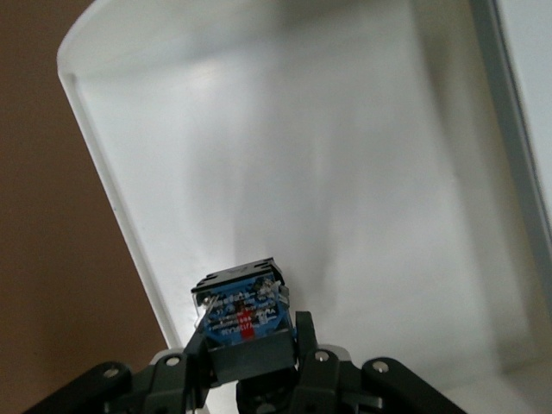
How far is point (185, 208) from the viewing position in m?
0.218

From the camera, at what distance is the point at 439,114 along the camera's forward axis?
0.200 metres

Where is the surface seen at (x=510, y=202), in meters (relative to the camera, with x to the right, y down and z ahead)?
(0.140, -0.004, 0.199)

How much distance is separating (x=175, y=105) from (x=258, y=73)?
5.5 cm

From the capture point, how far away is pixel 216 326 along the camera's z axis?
134 mm

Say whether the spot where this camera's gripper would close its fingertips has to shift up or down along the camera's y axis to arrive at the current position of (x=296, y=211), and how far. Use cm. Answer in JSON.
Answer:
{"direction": "up", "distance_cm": 5.8}

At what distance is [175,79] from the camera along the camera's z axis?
0.203 metres

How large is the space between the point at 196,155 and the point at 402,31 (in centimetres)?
14.4

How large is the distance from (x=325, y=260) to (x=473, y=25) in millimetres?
154

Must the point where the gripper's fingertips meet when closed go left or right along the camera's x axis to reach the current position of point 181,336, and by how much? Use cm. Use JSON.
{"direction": "left", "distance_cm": 5.7}

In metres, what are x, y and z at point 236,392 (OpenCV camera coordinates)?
(-0.018, 0.078, 0.141)

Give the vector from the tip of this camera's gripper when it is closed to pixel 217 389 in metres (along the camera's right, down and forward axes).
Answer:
(-0.033, 0.072, 0.077)

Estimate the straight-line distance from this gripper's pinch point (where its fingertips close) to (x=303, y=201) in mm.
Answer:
85

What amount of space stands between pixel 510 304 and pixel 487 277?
0.025 meters

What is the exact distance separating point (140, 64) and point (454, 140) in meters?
0.197

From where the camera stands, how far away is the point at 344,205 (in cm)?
21.2

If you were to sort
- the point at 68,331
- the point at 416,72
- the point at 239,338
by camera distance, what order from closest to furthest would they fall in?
1. the point at 239,338
2. the point at 416,72
3. the point at 68,331

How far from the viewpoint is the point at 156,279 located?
0.226 m

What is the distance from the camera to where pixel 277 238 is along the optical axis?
0.218 metres

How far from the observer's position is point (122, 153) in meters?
0.213

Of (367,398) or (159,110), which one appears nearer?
(367,398)

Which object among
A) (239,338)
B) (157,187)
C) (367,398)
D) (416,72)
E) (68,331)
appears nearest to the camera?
(367,398)

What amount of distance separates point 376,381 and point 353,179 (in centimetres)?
13.0

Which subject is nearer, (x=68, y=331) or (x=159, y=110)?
(x=159, y=110)

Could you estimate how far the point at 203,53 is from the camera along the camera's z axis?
7.86 inches

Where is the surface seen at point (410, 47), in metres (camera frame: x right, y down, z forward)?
(0.078, -0.095, 0.194)

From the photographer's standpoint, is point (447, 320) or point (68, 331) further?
point (68, 331)
